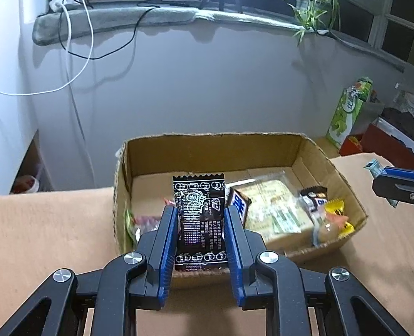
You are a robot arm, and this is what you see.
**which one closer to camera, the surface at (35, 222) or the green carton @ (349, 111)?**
the surface at (35, 222)

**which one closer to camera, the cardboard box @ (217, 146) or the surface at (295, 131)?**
the cardboard box @ (217, 146)

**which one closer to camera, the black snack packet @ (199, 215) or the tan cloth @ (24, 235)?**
the black snack packet

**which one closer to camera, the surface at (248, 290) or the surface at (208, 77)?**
the surface at (248, 290)

